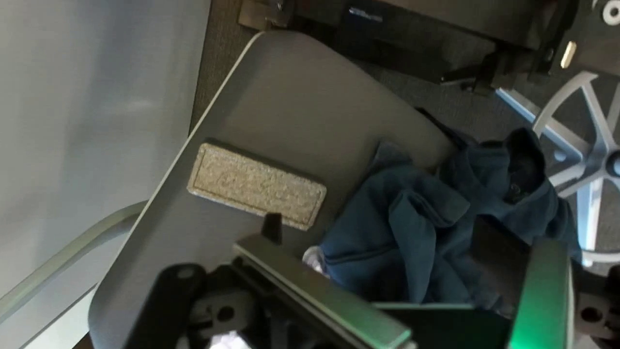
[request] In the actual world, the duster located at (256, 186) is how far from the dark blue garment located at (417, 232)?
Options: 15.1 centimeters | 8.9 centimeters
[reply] 15.1 centimeters
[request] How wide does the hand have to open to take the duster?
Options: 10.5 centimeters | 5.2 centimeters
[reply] 5.2 centimeters
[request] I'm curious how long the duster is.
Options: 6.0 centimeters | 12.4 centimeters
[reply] 12.4 centimeters
